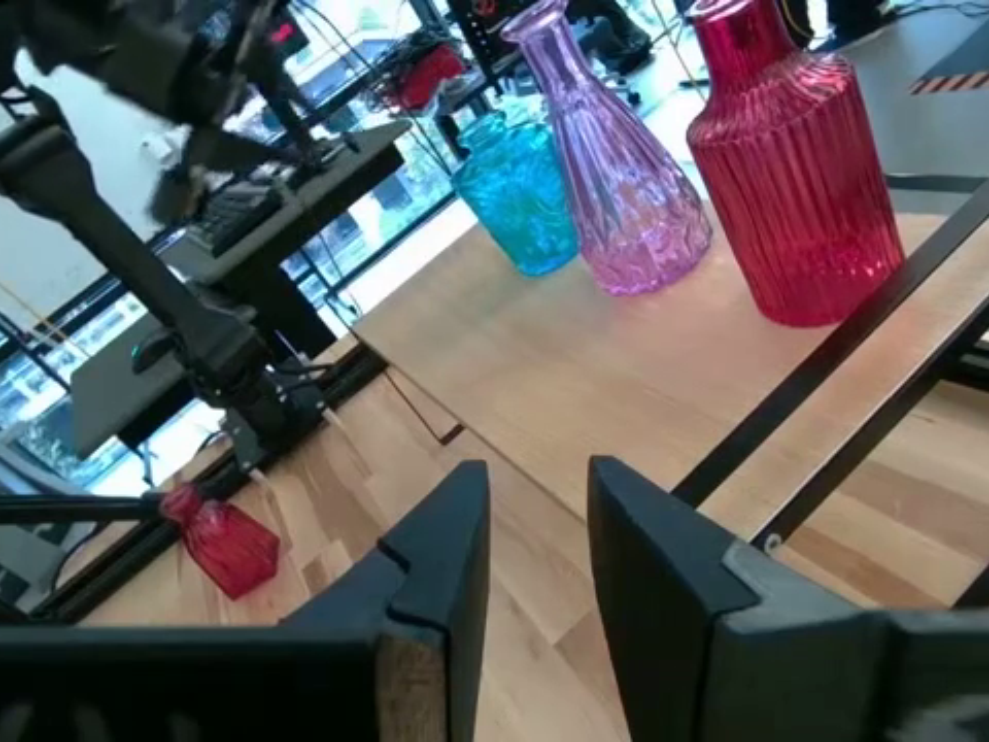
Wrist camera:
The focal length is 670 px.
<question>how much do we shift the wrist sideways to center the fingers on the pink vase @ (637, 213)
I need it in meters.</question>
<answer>0.071 meters to the right.</answer>
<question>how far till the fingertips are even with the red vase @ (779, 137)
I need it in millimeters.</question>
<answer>144 millimeters.</answer>
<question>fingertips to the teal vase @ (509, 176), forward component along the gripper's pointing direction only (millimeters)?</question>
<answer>321 millimeters.</answer>
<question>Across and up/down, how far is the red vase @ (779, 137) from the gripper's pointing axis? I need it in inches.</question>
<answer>3.6 inches to the right, 2.0 inches up.</answer>
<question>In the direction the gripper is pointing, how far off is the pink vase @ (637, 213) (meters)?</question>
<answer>0.248 meters.</answer>
